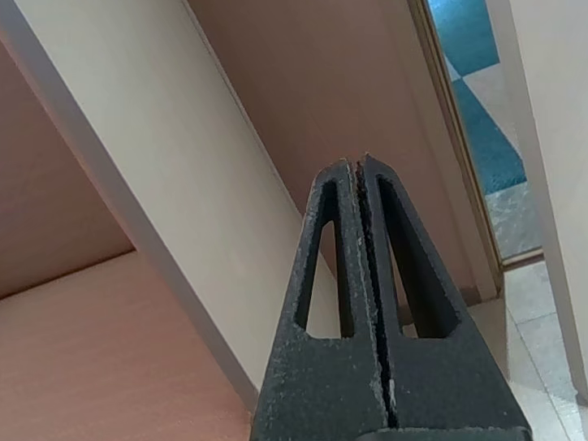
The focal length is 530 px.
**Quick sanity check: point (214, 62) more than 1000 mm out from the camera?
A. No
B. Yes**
A.

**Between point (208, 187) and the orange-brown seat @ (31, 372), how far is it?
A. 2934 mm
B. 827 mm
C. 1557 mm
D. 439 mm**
D.

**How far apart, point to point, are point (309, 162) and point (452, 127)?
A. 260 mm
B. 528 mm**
A.

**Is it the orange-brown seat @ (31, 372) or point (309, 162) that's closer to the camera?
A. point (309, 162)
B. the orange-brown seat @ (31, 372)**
B.

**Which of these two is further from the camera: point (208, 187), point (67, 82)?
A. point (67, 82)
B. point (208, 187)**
B.

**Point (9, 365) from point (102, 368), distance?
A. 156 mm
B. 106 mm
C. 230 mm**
C.

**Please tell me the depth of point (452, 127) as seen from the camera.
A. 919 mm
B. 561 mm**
A.

